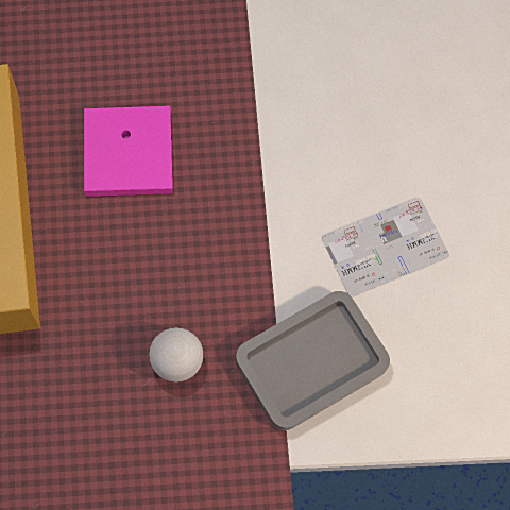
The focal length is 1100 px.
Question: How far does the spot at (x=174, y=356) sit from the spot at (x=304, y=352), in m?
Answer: 0.10

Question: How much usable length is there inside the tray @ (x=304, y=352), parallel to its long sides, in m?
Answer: 0.08

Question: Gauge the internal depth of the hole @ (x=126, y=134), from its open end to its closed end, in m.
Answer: 0.01

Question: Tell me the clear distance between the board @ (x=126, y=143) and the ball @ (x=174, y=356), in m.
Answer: 0.11

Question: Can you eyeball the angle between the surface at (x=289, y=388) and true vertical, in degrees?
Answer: 90

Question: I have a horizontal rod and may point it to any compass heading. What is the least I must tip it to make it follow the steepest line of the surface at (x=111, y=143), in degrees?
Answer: 0

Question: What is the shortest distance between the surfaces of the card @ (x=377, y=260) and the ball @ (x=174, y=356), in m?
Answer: 0.12

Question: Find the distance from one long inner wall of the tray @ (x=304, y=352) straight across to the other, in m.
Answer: 0.06

